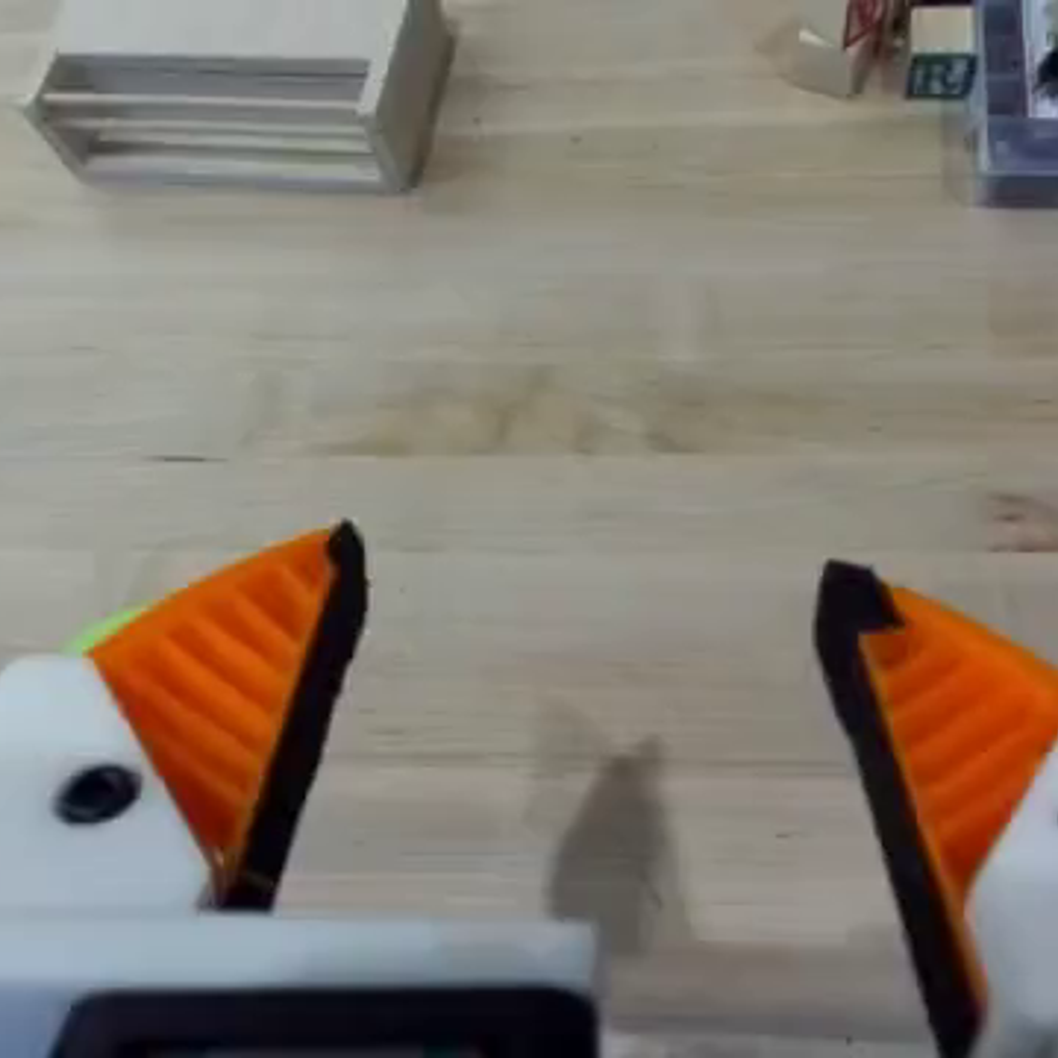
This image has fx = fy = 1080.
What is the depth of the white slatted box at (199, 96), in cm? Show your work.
True size ≈ 19.7 cm
Endpoints: (30, 96), (439, 96)
Size in the image = 439 - 30 = 409 px
Depth = focal length * true size / size in the image = 1080 * 19.7 / 409 = 52.0 cm
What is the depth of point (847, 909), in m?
0.38
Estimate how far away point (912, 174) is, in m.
0.51
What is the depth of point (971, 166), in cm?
50.5
